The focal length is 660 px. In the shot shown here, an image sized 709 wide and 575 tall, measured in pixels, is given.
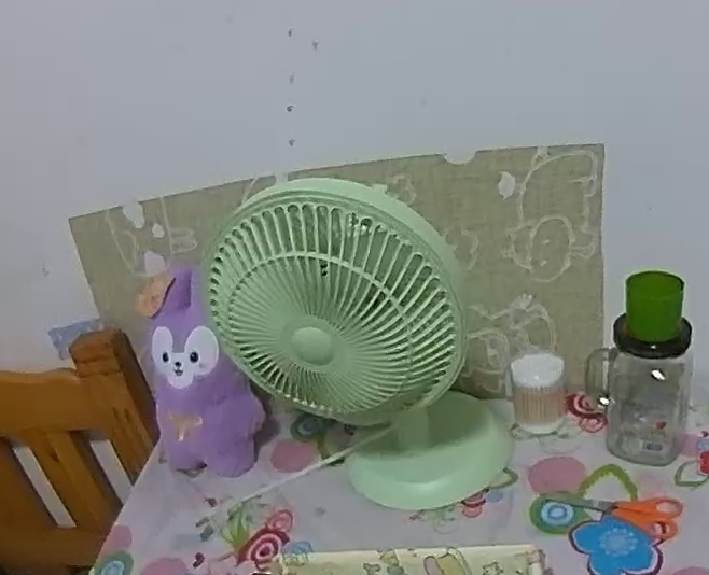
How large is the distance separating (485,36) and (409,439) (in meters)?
0.399

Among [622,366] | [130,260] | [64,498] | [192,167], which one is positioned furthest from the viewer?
[64,498]

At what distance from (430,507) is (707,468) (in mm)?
275

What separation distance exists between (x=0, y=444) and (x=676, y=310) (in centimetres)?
93.6

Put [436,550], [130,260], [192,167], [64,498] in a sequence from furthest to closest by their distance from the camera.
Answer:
[64,498], [130,260], [192,167], [436,550]

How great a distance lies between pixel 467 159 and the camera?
639 millimetres

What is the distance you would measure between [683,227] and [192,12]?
550 mm

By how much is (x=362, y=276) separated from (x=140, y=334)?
1.447 ft

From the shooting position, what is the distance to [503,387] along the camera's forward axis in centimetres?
74.0

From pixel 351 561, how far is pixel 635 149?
0.460 metres

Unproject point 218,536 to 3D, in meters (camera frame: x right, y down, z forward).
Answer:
(-0.148, 0.241, 0.631)

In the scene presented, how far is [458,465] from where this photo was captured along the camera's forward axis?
62.1 cm

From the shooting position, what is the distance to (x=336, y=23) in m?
0.603

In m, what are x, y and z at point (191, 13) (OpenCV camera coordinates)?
(-0.178, -0.275, 0.619)

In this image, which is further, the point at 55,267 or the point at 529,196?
the point at 55,267

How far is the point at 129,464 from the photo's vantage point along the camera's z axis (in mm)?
837

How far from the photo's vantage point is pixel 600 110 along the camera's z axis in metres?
0.592

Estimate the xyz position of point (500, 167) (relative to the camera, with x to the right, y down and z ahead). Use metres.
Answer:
(0.139, -0.120, 0.637)

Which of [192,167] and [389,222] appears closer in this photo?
[389,222]

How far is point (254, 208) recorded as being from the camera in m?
0.483

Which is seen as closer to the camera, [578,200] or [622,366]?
[622,366]

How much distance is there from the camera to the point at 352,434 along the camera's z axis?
0.734 meters

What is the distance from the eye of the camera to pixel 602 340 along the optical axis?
0.696 m
